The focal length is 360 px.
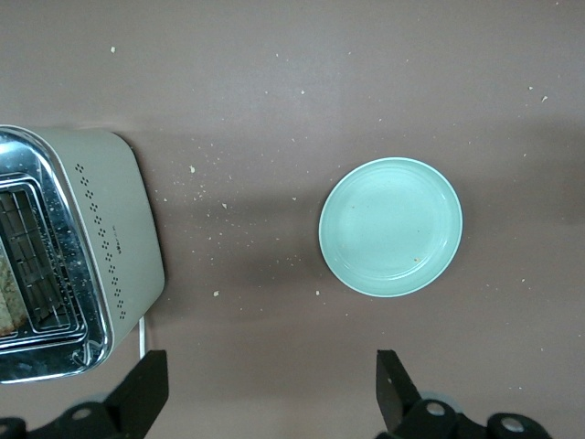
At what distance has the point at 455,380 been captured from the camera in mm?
573

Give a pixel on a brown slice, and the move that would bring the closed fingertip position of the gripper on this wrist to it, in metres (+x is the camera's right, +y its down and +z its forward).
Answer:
[7, 293], offset (-0.259, 0.003, 0.164)

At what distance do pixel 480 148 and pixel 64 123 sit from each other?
1.850 feet

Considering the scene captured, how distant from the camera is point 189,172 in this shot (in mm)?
486

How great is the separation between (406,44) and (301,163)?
0.667ft

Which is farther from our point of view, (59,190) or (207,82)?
(207,82)

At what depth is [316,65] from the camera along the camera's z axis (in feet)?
1.499

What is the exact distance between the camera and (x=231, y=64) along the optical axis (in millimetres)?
455

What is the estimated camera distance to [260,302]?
0.534 m

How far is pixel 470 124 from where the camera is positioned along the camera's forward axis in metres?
0.478

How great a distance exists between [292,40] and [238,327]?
0.413 metres

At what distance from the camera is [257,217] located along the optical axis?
1.650 ft

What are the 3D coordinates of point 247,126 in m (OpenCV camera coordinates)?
(-0.065, -0.129, 0.473)

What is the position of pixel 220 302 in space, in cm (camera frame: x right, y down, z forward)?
(-11.3, 11.9, 53.3)

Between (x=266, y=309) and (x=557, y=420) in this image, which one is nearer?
(x=266, y=309)

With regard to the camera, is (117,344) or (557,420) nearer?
(117,344)

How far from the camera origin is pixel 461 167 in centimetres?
49.1

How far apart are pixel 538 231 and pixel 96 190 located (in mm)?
583
